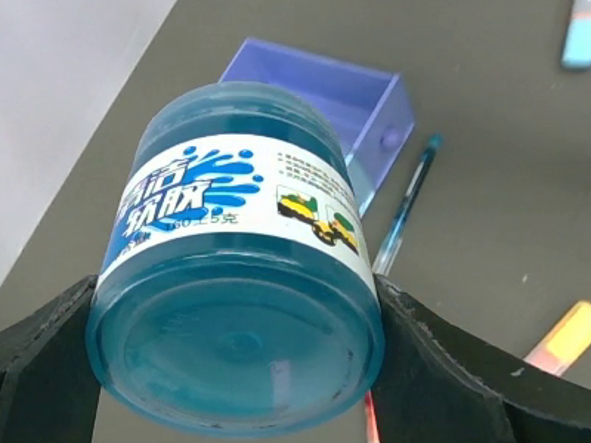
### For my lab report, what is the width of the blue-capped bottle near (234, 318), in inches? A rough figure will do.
Close to 2 inches.

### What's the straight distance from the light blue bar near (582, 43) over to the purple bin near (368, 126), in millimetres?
About 187 millimetres apart.

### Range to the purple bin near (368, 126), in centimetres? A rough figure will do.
I'd estimate 46 centimetres.

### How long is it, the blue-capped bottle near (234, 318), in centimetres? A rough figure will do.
My estimate is 8 centimetres.

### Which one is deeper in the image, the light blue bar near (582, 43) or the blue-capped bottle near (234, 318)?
The light blue bar is the farther one.

